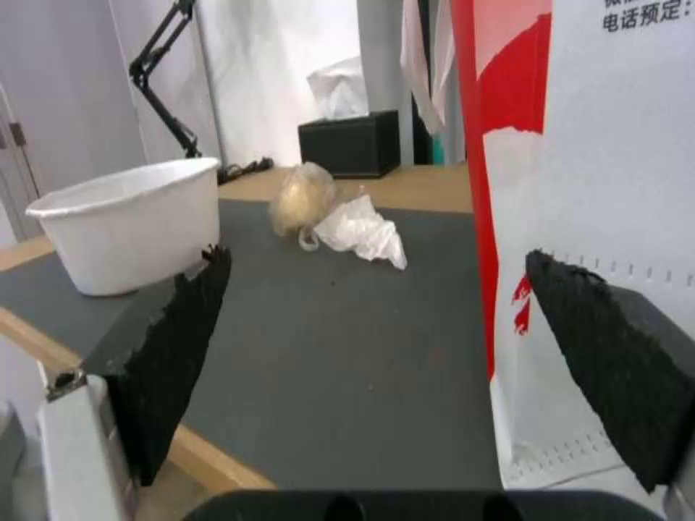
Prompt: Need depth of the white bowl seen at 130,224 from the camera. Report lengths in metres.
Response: around 0.396 metres

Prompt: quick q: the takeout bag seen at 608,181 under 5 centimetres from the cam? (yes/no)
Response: no

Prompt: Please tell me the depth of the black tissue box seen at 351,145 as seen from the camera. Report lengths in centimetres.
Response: around 75.9 centimetres

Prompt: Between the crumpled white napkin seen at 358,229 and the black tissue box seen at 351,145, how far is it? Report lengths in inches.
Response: around 14.2 inches

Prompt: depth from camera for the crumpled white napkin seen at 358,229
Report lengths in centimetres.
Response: around 43.5 centimetres

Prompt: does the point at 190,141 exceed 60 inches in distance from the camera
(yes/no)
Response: no

